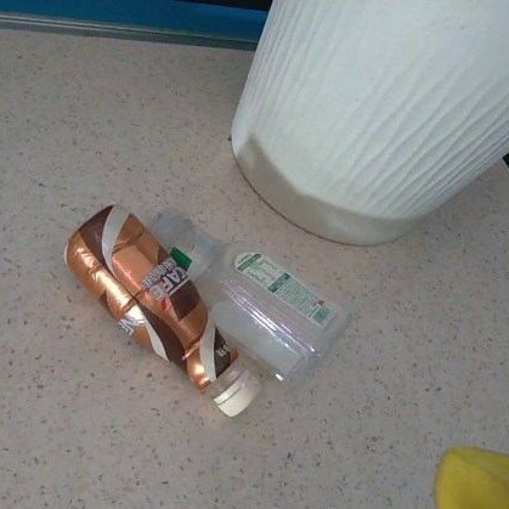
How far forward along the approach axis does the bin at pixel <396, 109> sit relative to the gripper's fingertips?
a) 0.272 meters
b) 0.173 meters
a)
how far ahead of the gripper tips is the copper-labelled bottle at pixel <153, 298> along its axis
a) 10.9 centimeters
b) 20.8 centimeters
b)
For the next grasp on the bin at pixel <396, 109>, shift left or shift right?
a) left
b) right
b)
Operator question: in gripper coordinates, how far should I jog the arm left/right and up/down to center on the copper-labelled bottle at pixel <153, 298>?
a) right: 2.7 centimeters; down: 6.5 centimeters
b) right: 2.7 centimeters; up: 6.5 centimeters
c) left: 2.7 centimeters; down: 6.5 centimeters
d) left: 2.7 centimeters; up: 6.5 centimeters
c)
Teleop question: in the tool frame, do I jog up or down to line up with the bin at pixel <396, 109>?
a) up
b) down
a)
